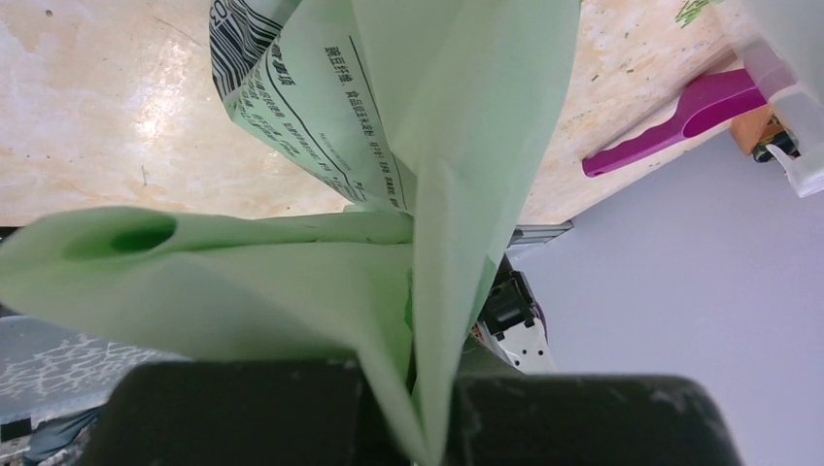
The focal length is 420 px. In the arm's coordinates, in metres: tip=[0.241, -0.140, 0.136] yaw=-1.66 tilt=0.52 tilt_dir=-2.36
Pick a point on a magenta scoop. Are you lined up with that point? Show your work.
Magenta scoop: pixel (722, 96)
Where the gripper would land: (306, 35)
Error right in the image ≈ 0.352 m
Error up in the image ≈ -0.170 m
Image right, in the arm's axes = (cos(yaw), sin(yaw)) = (cos(-1.66), sin(-1.66)) = (-0.089, -0.996)
Image up, in the arm's axes = (-sin(yaw), cos(yaw)) = (0.996, -0.089)
Move = error right × image right + error up × image up = 0.352 × (-0.089, -0.996) + (-0.170) × (0.996, -0.089) = (-0.201, -0.335) m
New position = tip + move = (0.241, -0.140) + (-0.201, -0.335) = (0.040, -0.475) m
Distance to move = √((-0.201)² + (-0.335)²) = 0.391 m
Lined up (within 0.02 m)? 0.391 ≥ 0.02, so no
